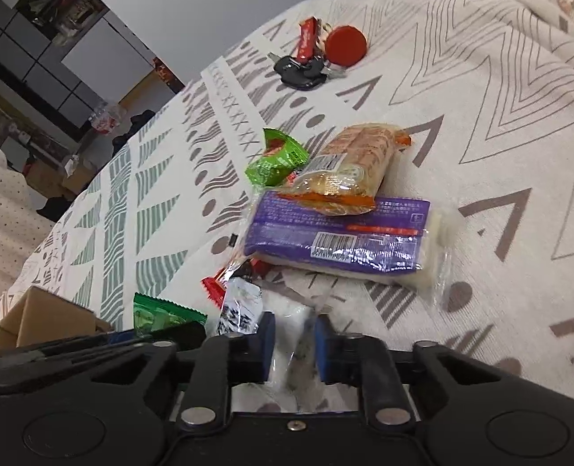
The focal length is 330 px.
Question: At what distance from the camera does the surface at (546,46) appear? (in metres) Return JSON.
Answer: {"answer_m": 0.144}

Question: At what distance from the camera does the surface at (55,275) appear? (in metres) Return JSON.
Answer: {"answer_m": 0.484}

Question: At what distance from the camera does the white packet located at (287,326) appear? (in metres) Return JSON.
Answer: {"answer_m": 0.143}

